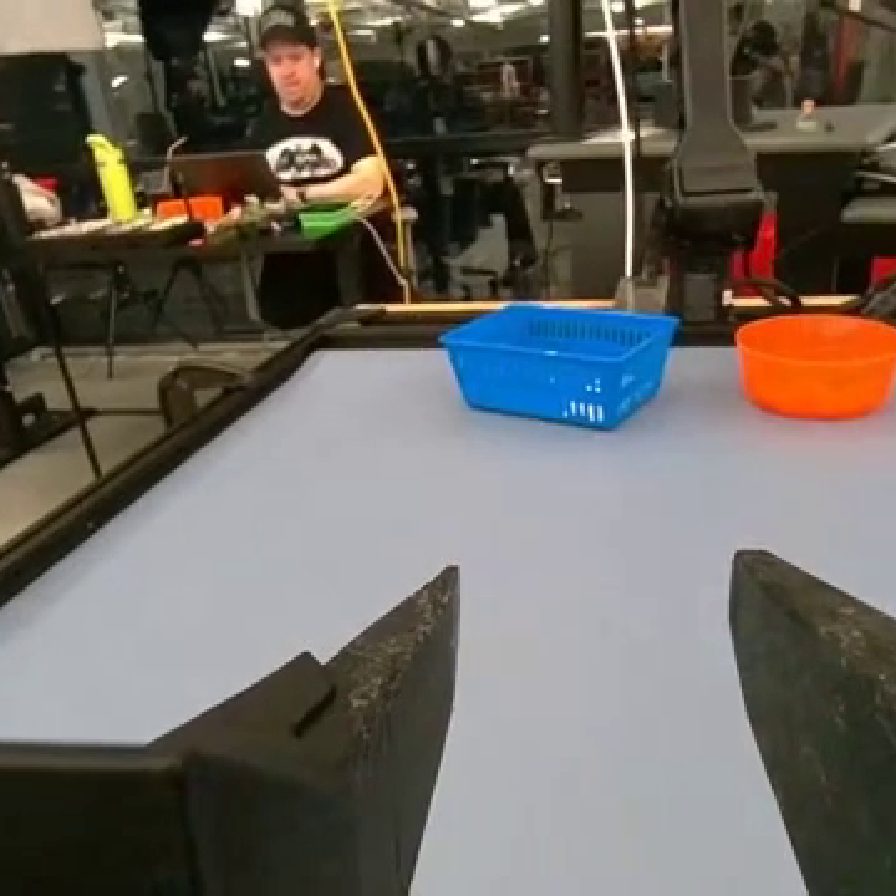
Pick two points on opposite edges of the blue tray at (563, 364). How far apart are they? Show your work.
True span: about 16.0 cm
Edge pixels: (450, 357), (661, 375)
Apparent span = sqrt((661 - 450)^2 + (375 - 357)^2) = 212 px
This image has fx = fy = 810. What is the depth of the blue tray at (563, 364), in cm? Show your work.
Depth = focal length * true span / apparent span = 810 * 16.0 / 212 = 61.1 cm
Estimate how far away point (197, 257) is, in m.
2.043
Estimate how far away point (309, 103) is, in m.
2.391
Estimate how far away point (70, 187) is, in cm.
250.0
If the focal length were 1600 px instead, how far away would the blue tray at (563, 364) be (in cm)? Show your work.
Depth = focal length * true span / apparent span = 1600 * 16.0 / 212 = 120.8 cm
